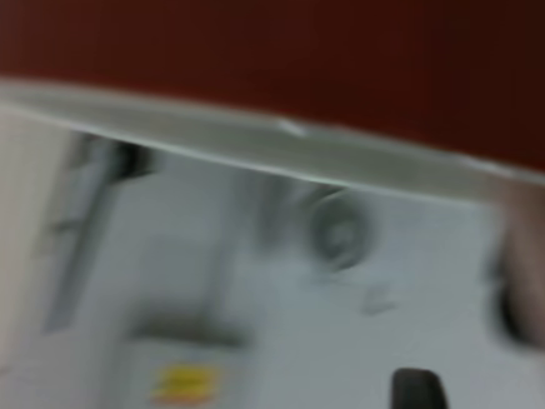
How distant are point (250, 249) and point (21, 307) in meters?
1.075

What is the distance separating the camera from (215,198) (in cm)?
180.9

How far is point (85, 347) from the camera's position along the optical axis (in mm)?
1758

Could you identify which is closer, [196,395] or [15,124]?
[15,124]

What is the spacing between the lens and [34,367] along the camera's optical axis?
1750 millimetres

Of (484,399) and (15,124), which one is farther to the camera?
(484,399)

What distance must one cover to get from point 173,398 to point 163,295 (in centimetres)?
24.5

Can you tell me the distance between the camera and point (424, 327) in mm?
1756

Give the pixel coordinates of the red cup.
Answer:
(321, 20)

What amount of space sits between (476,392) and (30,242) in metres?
1.219

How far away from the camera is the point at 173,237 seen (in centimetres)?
178.6

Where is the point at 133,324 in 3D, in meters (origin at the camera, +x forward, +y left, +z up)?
(1.768, 0.321, -0.277)

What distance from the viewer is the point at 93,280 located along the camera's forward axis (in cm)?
175.9

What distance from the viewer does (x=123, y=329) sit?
5.792 ft

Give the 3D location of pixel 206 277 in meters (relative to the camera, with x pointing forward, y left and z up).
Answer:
(1.798, 0.155, -0.171)

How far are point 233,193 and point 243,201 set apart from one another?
0.032 metres

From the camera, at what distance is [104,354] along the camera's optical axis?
5.786 ft

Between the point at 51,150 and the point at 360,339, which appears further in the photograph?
the point at 360,339
